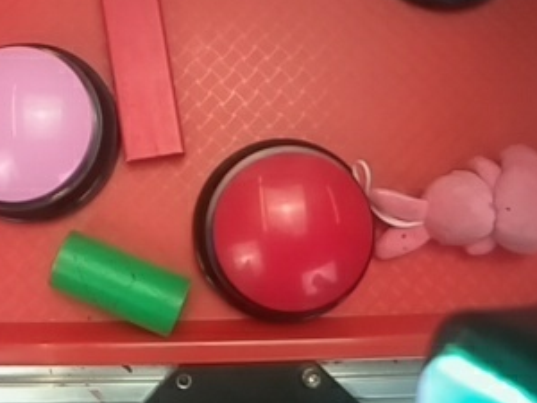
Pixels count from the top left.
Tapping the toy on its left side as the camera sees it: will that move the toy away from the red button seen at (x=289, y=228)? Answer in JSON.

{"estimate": "yes"}

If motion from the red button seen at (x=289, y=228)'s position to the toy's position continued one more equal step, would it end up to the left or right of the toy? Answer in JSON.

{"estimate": "right"}

